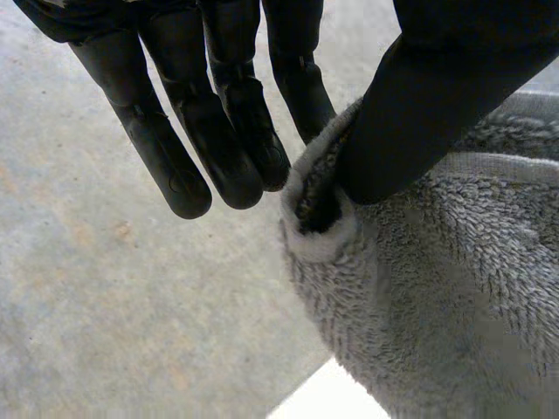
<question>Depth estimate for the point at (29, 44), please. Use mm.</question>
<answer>565 mm from the camera.</answer>
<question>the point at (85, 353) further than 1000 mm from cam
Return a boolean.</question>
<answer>False</answer>
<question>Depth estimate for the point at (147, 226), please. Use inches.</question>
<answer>22.6 in or so.</answer>
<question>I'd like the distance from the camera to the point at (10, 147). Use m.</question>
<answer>Estimated at 0.536 m.</answer>
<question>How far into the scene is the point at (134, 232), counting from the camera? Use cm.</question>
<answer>The camera is 56.8 cm from the point at (134, 232).</answer>
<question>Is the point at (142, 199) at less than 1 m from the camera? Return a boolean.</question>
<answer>True</answer>
